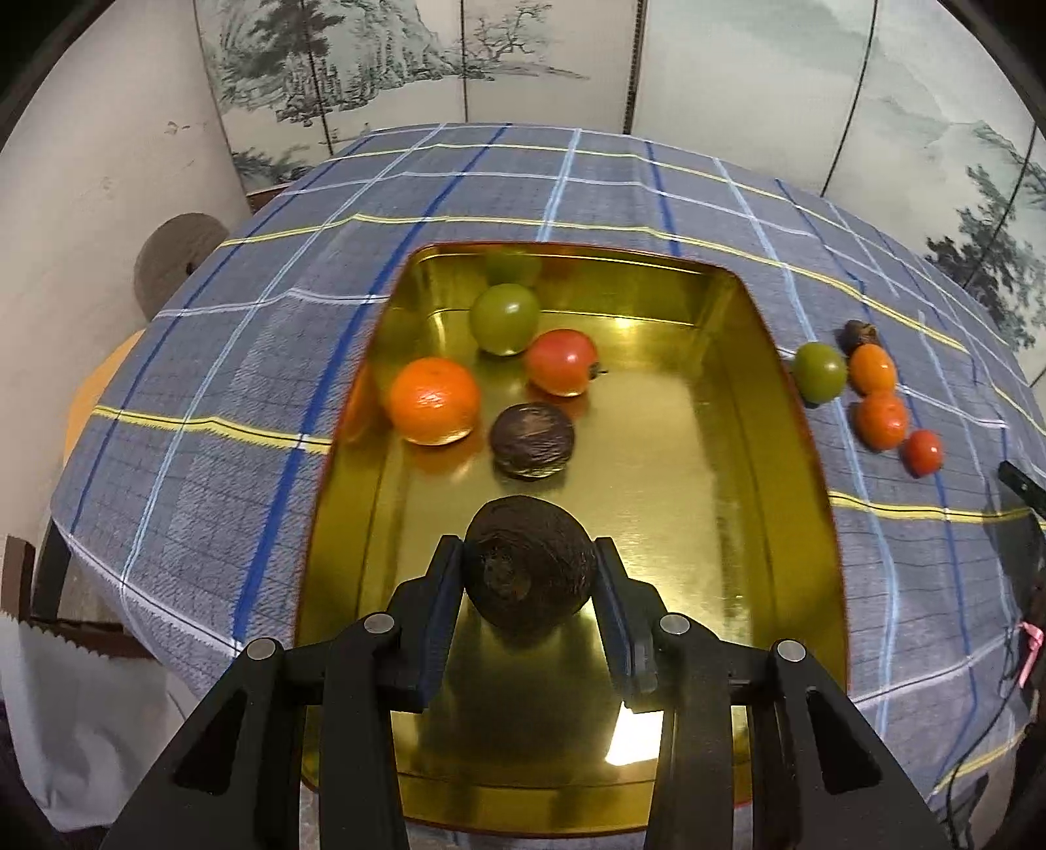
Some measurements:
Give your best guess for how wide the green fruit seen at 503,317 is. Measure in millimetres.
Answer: 34 millimeters
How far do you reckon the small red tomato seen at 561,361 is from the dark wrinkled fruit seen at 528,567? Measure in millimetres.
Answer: 104 millimeters
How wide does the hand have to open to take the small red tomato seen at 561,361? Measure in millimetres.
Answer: 34 millimeters
